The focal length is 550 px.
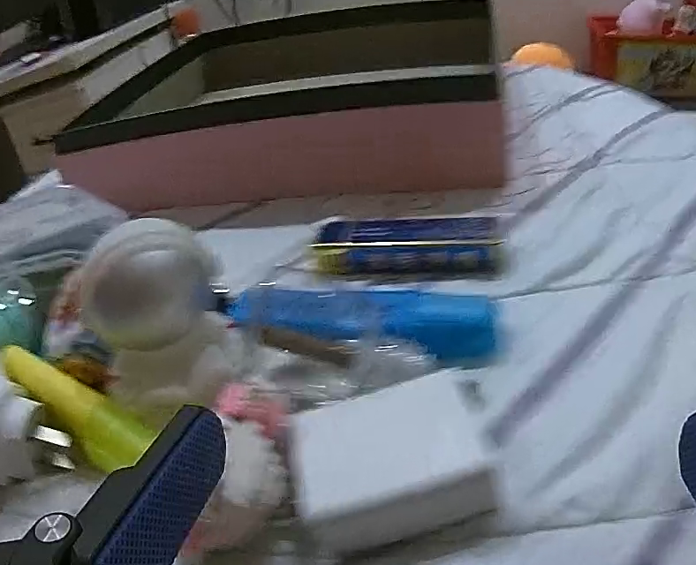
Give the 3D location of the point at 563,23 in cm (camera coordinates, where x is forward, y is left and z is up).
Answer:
(120.3, -53.0, 66.9)

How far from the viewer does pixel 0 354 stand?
18.0 cm

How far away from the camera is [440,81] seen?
0.238 metres

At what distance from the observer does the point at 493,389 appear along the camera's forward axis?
6.38 inches

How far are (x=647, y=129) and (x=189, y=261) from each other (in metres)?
0.267

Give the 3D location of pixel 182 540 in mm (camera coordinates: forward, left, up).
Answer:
(94, 34, -50)

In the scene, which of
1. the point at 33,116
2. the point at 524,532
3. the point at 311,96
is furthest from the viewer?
the point at 33,116

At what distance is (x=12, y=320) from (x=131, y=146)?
0.129 meters

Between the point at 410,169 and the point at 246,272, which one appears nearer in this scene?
the point at 246,272

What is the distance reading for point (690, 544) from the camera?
0.340 feet

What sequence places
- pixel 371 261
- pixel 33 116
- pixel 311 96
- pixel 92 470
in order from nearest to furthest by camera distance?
1. pixel 92 470
2. pixel 371 261
3. pixel 311 96
4. pixel 33 116

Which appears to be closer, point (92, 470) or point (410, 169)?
point (92, 470)

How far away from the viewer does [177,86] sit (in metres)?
0.446

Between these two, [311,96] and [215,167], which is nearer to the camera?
[311,96]

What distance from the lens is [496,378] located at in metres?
0.165

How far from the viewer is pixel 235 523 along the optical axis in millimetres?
128

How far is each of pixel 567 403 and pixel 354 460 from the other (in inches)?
2.63

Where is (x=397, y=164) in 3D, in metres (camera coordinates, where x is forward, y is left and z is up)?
(0.267, -0.024, 0.059)

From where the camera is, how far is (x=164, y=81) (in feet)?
1.395

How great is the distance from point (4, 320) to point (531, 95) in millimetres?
348

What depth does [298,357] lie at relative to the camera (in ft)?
0.602

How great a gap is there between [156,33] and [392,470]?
1436mm

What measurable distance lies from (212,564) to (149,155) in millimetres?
233
